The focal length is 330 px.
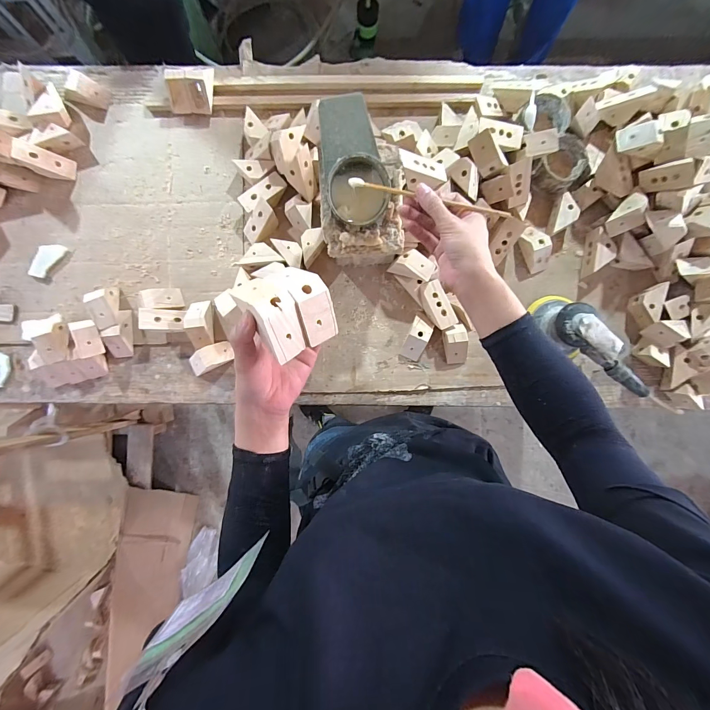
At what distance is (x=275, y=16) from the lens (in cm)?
153.3

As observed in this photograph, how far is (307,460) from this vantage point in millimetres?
452

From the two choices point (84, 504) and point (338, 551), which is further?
point (84, 504)

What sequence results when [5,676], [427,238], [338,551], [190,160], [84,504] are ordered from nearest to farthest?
[338,551]
[427,238]
[190,160]
[5,676]
[84,504]

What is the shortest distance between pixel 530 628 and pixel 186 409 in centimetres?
151.8

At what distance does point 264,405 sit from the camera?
35.2cm

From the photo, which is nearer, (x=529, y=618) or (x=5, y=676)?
(x=529, y=618)

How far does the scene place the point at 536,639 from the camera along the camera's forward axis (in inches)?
6.85

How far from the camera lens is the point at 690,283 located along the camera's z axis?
22.30 inches

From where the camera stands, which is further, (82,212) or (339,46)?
(339,46)

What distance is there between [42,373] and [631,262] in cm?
106.2

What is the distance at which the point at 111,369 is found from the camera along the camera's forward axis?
0.611 m

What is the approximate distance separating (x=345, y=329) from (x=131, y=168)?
1.654 ft

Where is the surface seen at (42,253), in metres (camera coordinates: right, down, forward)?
(-0.569, -0.184, 0.604)

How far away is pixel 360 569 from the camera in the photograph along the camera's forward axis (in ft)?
0.720

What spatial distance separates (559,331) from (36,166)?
95.1cm

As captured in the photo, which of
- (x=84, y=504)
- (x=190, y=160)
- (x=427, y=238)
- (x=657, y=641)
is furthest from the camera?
(x=84, y=504)

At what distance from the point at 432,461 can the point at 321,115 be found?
441 mm

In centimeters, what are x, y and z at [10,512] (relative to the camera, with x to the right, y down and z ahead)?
(-131.8, 60.5, 127.3)

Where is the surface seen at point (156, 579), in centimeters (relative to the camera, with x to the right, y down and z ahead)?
(-76.2, 86.0, 127.5)

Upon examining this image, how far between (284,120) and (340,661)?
705 mm

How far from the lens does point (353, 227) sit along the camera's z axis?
47.4 cm

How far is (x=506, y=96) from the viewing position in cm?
59.5
